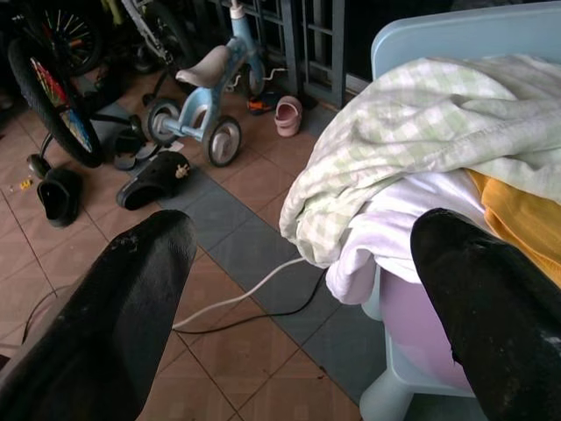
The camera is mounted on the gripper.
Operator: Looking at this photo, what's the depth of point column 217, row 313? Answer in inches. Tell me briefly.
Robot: From where the picture was taken, point column 217, row 313 is about 35.7 inches away.
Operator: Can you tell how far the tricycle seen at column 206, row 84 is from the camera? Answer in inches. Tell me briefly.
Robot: The tricycle seen at column 206, row 84 appears at a camera distance of 44.7 inches.
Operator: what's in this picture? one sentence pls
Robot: Two black gripper fingers over a tiled floor, with a pile of cloth on a light blue plastic chair at right and bikes, a small blue ride-on and scattered shoes at upper left.
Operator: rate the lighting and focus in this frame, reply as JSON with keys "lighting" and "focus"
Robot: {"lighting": "dim and uneven, dark toward the top left", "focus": "slightly soft"}
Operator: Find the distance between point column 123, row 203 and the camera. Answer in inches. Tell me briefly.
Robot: Along the camera's viewing axis, point column 123, row 203 is 43.0 inches out.
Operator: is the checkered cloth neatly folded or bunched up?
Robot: bunched up
